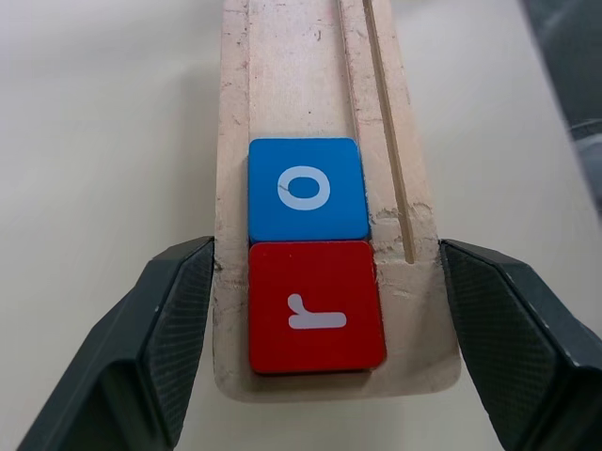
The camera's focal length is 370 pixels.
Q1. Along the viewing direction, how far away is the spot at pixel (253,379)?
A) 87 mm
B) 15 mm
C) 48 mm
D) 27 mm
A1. A)

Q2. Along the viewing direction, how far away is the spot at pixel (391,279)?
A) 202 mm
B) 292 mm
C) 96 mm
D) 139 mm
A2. C)

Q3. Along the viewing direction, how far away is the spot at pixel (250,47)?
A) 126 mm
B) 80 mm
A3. A)

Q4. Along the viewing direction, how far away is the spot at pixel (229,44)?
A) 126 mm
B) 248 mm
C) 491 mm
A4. A)

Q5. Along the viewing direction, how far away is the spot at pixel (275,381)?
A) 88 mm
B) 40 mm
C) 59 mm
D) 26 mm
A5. A)

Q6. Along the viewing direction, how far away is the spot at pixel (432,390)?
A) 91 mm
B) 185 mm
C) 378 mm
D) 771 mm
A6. A)

